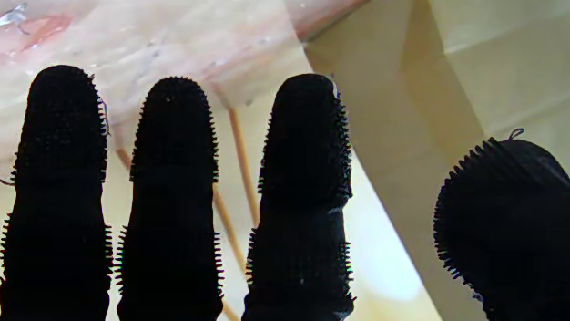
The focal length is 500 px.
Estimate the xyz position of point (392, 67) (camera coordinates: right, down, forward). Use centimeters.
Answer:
(6.7, -6.1, 35.1)

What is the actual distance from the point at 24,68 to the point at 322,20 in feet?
0.689

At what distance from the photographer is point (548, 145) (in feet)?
1.119

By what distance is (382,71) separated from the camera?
0.358 metres

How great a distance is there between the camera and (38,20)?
0.470ft

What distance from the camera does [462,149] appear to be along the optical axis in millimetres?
336

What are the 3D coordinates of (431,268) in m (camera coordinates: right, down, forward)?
(0.099, 0.077, 0.392)

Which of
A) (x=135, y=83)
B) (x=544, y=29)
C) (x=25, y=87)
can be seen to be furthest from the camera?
(x=544, y=29)

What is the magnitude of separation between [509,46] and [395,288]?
1.662 ft

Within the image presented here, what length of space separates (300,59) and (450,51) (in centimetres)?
15.8

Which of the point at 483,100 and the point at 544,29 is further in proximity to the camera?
the point at 544,29

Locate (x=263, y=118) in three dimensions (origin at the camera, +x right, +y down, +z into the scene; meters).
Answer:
(-0.032, -0.058, 0.694)

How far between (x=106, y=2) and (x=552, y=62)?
30.3 centimetres

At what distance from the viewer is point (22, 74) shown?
0.179 meters

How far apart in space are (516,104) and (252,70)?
17.8 centimetres

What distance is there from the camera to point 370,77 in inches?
14.44

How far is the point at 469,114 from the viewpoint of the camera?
32.3 cm

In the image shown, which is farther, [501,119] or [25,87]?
[501,119]

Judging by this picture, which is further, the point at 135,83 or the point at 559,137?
the point at 559,137

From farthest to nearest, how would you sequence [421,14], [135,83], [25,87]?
1. [421,14]
2. [135,83]
3. [25,87]

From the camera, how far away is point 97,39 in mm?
183

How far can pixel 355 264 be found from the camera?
759 millimetres

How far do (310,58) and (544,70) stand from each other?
0.480ft
